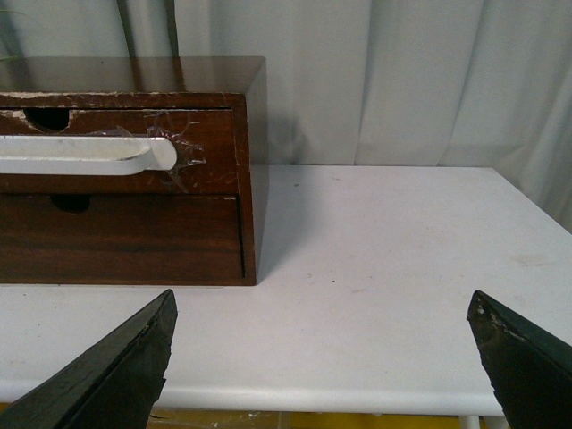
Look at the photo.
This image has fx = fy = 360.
<question>Side offset from my fingertips to the drawer at <58, 239>? I need it in centimeters. No need to be exact. Answer in a sentence.</question>
<answer>Laterally, the drawer at <58, 239> lies away from the gripper tips by 24 cm left.</answer>
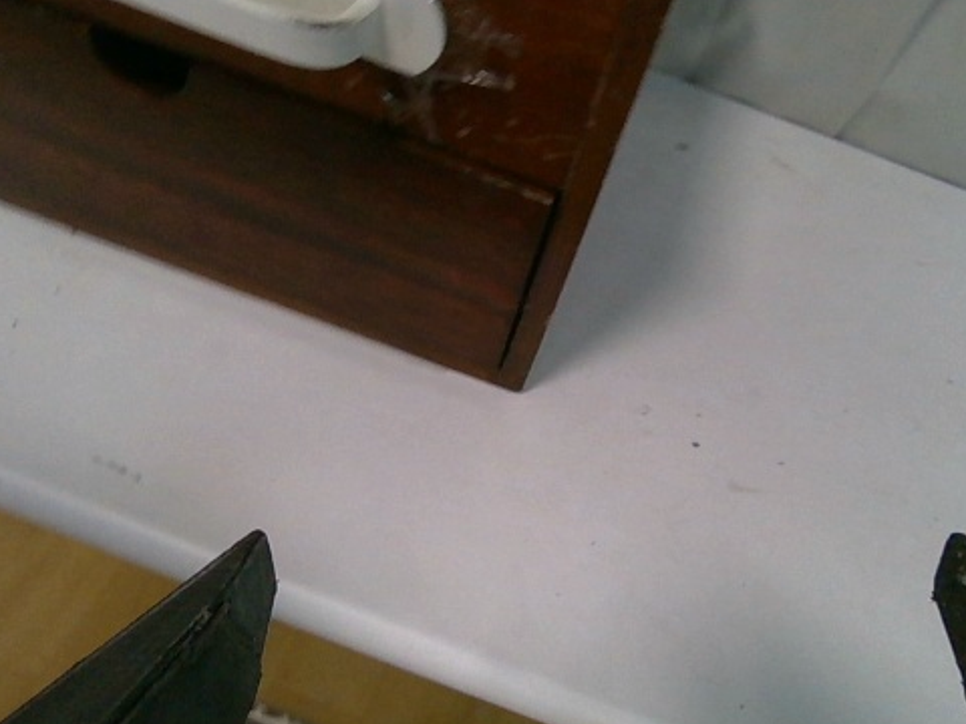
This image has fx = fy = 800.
<question>Side offset from my fingertips to the drawer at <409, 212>? I need it in centimeters. No need to be exact. Answer in a sentence.</question>
<answer>Laterally, the drawer lies away from the gripper tips by 5 cm left.</answer>
